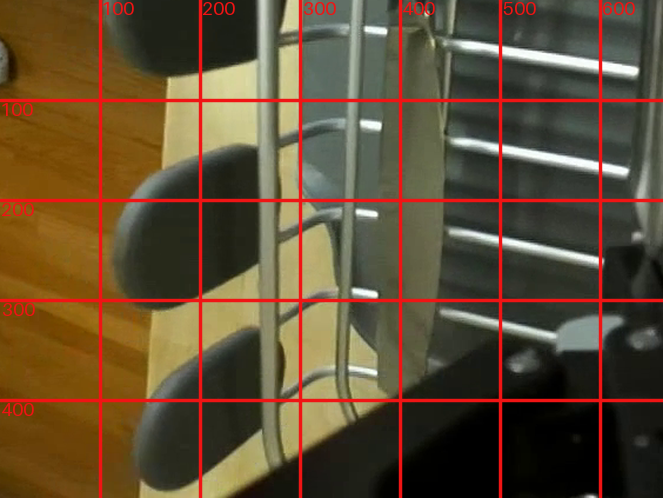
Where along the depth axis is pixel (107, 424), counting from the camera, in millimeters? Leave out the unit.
1932
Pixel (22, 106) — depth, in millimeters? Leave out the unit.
1688
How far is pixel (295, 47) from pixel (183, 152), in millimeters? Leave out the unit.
82
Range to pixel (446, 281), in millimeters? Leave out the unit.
311
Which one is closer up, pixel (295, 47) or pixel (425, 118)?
pixel (425, 118)
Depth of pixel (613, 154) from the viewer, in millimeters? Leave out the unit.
269
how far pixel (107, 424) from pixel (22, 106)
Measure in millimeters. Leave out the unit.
677
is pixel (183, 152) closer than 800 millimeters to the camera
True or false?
True
